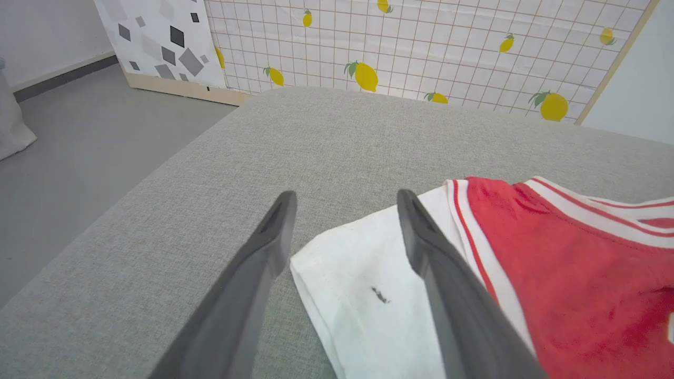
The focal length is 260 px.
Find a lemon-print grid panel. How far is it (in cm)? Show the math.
Position in the image: (447, 52)
Edge pixels: (225, 61), (614, 61)
Size in the image = 614 - 225 = 389 px
Actual size ≈ 121.7 cm
Depth = focal length * actual size / size in the image = 260 * 121.7 / 389 = 81.3 cm
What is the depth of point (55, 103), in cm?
110.3
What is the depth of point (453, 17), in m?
0.694
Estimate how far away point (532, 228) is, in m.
0.183
